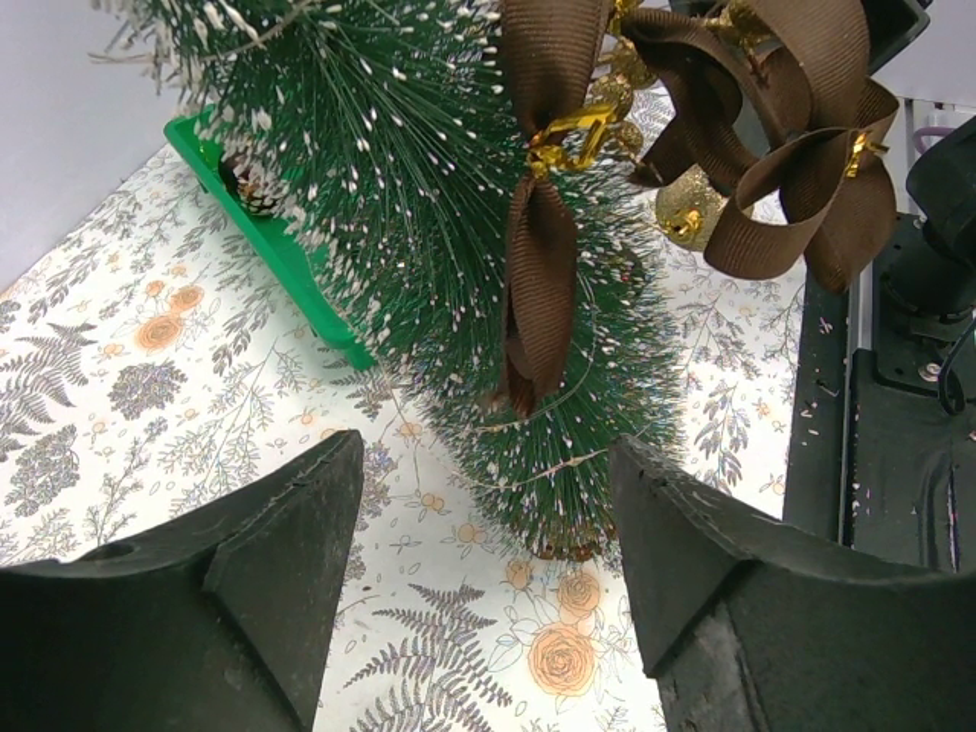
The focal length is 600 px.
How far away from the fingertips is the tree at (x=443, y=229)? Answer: 2.2 in
